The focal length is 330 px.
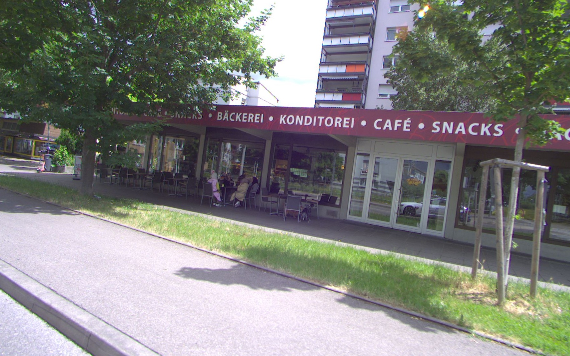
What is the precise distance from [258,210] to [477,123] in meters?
8.03

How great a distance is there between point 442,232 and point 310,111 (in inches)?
228

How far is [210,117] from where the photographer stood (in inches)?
471

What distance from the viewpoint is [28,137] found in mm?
32978

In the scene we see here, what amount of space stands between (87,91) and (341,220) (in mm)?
8731

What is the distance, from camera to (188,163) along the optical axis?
21366mm

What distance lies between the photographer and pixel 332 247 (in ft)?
23.6

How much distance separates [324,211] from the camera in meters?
12.8

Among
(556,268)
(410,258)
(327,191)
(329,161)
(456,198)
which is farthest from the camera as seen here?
(329,161)

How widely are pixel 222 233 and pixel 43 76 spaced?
5.32 meters

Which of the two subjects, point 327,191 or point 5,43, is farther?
point 327,191

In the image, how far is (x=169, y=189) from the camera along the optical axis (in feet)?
54.3

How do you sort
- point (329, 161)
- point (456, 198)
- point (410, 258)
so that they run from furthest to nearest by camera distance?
point (329, 161) > point (456, 198) > point (410, 258)

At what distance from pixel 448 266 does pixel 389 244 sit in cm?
250

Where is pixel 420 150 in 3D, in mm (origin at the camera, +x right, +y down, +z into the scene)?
(4664, -893, 11262)

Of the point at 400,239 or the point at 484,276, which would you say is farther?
the point at 400,239

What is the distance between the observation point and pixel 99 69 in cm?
791

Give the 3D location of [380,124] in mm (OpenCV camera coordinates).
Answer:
(2659, -1432, 9154)

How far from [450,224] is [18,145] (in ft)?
143

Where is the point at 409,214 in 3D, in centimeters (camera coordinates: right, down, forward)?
(625, 176, 1645)

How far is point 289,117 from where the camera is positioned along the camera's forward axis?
34.5ft

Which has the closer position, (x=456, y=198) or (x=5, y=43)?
(x=5, y=43)

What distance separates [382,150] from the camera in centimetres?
1190
